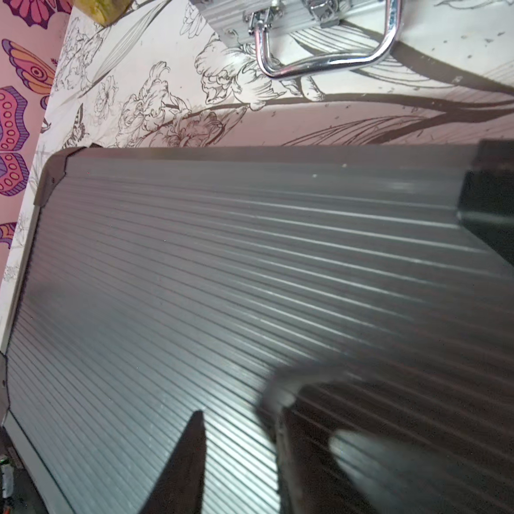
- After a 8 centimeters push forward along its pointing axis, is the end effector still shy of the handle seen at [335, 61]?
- Yep
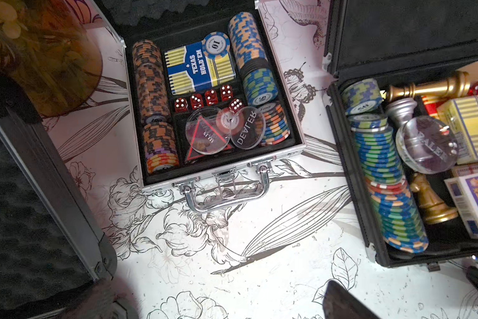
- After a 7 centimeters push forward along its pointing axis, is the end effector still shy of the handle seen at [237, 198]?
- Yep
